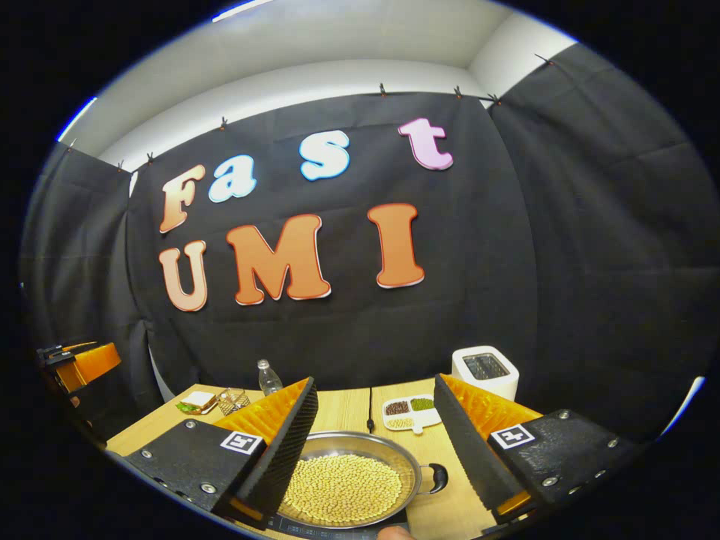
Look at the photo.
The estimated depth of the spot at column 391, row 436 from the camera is 16 in.
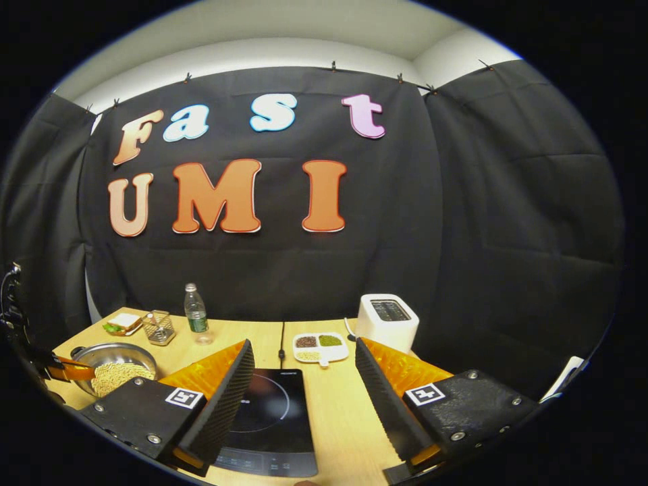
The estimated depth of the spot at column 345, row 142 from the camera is 30 in.
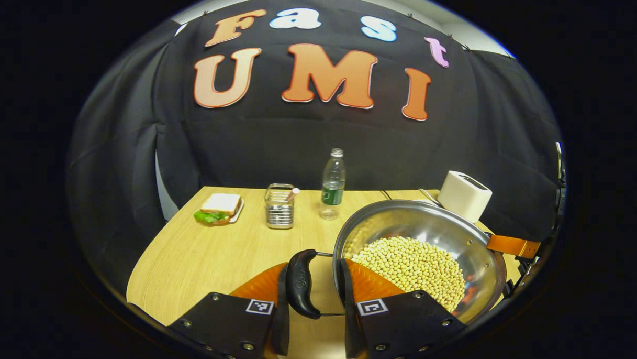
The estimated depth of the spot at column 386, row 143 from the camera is 27 in.
